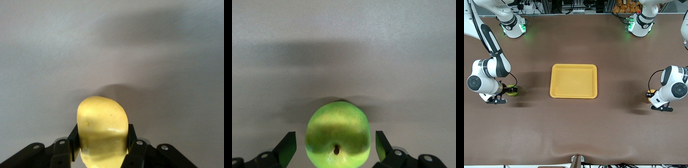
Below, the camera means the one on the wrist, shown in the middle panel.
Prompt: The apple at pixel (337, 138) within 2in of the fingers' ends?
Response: Yes

